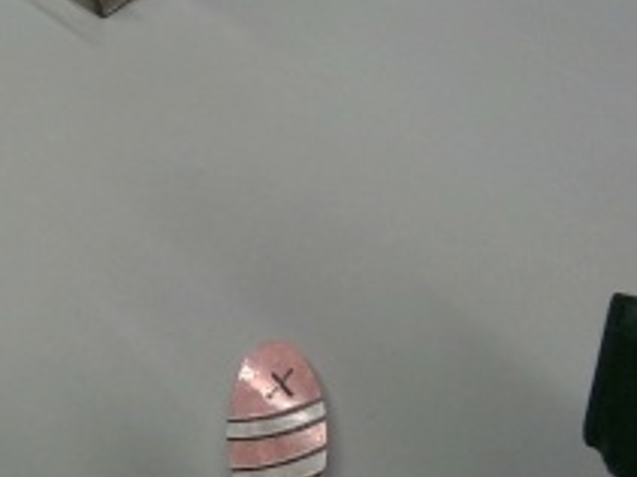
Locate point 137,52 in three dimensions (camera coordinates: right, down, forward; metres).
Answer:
(-0.068, -0.070, 0.240)

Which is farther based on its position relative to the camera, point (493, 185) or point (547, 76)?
point (547, 76)

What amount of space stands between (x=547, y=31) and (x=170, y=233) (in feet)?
0.51

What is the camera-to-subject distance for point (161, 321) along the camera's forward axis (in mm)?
169

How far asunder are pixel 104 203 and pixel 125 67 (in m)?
0.07

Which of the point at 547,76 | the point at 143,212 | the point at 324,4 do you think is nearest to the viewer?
the point at 143,212

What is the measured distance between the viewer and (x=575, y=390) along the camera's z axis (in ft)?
0.54

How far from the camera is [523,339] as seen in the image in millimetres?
171

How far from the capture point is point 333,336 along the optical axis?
0.17 metres

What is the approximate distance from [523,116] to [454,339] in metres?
0.09

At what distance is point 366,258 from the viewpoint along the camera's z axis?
0.608 feet

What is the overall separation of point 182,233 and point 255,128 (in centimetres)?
4.8

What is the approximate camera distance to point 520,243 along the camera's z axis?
7.48 inches

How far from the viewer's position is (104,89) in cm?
22.8

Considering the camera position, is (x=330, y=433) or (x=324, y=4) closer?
(x=330, y=433)

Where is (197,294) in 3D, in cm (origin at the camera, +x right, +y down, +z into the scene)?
(-3.3, 1.5, 17.5)

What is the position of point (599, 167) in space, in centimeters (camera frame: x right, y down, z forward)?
(8.0, -2.1, 20.9)

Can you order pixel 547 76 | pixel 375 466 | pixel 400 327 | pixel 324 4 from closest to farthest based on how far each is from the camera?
pixel 375 466, pixel 400 327, pixel 547 76, pixel 324 4

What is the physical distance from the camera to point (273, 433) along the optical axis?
0.497 feet

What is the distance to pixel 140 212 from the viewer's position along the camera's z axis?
193 mm

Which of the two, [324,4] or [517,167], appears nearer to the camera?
[517,167]

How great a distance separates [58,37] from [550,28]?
18.2cm

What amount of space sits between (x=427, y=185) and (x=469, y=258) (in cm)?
2.8
